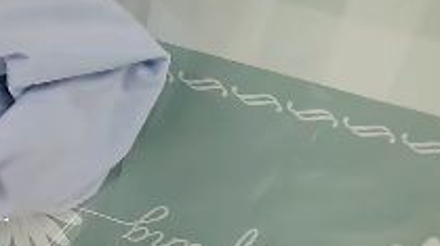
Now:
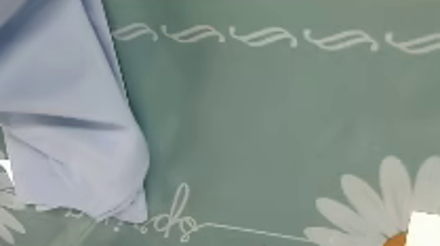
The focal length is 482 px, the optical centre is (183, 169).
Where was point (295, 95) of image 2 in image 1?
[373, 170]
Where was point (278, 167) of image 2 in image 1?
[340, 224]
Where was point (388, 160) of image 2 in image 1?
[431, 234]
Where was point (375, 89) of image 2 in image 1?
[437, 179]
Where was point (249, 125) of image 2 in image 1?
[326, 186]
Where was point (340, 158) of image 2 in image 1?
[393, 226]
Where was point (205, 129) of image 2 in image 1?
[286, 181]
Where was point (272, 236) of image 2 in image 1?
out of view
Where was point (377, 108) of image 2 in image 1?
[434, 193]
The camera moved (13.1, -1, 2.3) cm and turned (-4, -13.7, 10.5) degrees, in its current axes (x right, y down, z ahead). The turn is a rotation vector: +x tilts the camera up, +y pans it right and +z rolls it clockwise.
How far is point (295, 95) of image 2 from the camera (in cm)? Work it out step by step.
Same point in image 1: (373, 170)
Lens distortion: small
With the camera's turn undone = (373, 170) rotated by (4, 13.7, -10.5) degrees = (517, 83)
Disparity in x = 517 - 295 = 222 px
Pixels from centre = 517 - 183 = 334 px
Depth = (focal length · move right - pixels from centre · move ahead) / disparity = (482 · 13.1 - 334 · 2.3) / 222 = (6314.2 - 768.2) / 222 = 5546 / 222 = 25.0 cm
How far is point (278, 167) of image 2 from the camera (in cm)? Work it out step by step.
Same point in image 1: (340, 224)
Lens distortion: small
With the camera's turn undone = (340, 224) rotated by (4, 13.7, -10.5) degrees = (485, 150)
Disparity in x = 485 - 278 = 207 px
Pixels from centre = 485 - 183 = 302 px
Depth = (focal length · move right - pixels from centre · move ahead) / disparity = (482 · 13.1 - 302 · 2.3) / 207 = (6314.2 - 694.6) / 207 = 5619.6 / 207 = 27.1 cm
